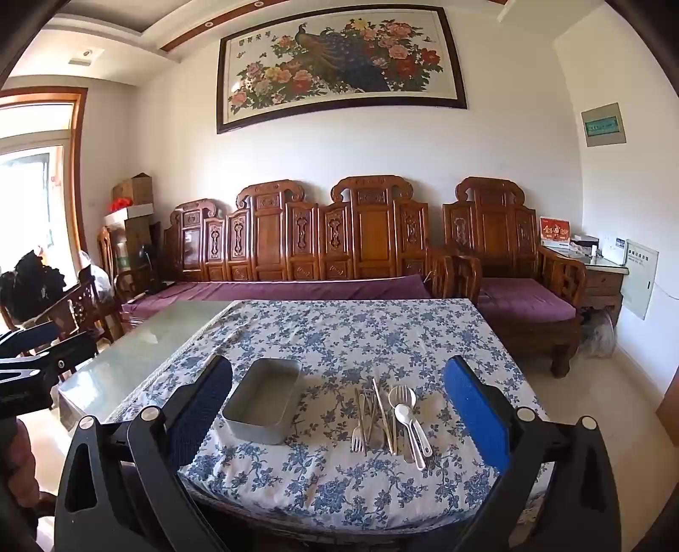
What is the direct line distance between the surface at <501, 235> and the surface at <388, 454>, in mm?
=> 1589 mm
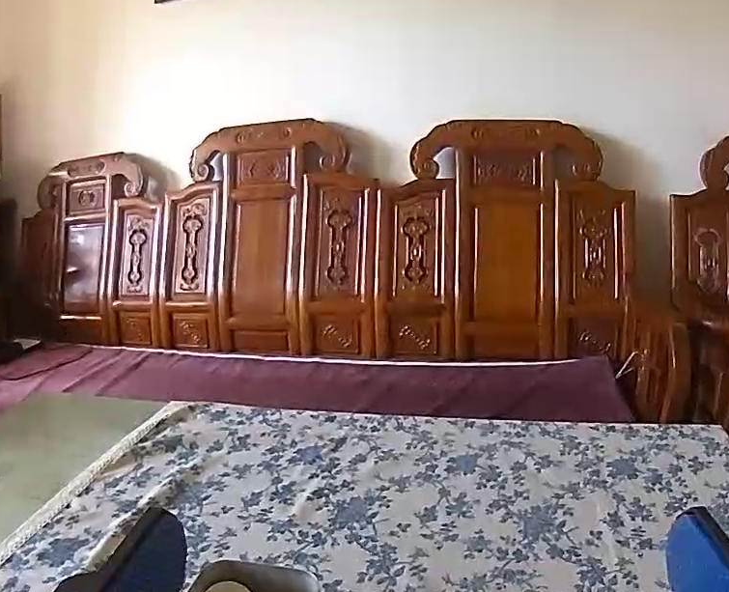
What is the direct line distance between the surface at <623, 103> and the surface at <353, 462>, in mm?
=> 1250 mm
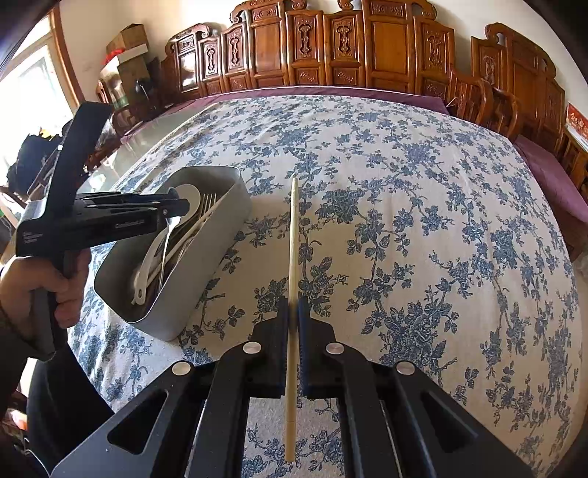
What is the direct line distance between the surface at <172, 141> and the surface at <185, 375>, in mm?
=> 635 mm
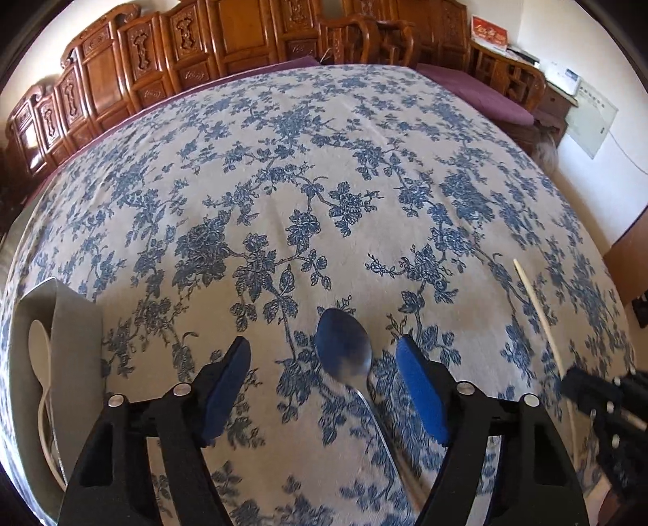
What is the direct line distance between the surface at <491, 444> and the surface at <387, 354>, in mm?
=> 96 mm
